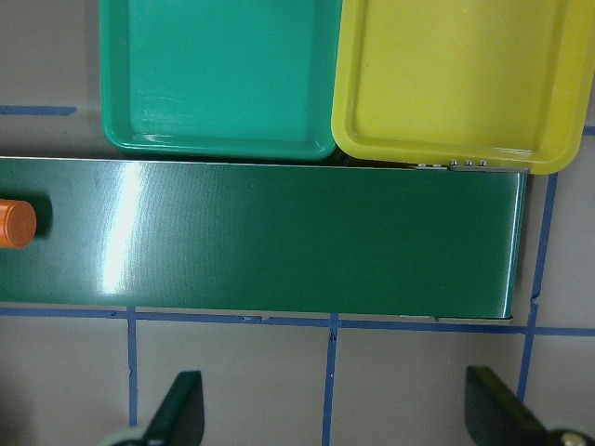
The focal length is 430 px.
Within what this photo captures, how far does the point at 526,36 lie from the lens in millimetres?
460

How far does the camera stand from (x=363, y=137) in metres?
0.473

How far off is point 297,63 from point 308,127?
0.069 m

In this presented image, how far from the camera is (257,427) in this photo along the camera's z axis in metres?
0.545

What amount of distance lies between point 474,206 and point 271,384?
318 mm

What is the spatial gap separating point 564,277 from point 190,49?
50.0cm

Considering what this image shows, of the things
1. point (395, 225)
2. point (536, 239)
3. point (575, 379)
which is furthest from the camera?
point (575, 379)

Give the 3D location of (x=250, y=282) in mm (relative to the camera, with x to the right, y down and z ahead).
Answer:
(-50, 60, 439)

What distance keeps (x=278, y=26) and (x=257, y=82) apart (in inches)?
2.42

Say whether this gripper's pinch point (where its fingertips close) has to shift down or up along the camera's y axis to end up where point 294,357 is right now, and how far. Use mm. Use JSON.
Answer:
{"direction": "down", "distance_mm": 106}

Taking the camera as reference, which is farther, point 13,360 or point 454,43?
point 13,360

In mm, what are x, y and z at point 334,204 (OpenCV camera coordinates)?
(34, -18, 425)

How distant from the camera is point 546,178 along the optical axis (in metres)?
0.488

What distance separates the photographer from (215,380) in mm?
534

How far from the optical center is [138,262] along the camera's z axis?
43.8 centimetres

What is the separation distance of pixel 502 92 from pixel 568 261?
21.3cm

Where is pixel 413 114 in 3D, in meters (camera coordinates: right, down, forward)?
(0.125, -0.119, 0.476)

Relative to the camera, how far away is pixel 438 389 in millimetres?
534

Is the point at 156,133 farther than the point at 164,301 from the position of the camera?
Yes

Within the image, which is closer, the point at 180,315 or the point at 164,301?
the point at 164,301

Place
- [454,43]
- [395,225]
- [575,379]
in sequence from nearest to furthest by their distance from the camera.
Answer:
[395,225], [454,43], [575,379]

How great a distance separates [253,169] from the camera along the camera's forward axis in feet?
1.379

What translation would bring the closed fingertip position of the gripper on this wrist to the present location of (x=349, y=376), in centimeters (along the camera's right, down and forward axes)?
(4.9, 13.2, 37.2)

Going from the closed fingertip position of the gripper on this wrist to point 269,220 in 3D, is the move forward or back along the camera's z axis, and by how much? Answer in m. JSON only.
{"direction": "forward", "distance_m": 0.269}

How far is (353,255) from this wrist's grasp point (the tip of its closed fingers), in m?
0.277

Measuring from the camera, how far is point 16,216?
16.10 inches

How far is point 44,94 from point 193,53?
0.571ft
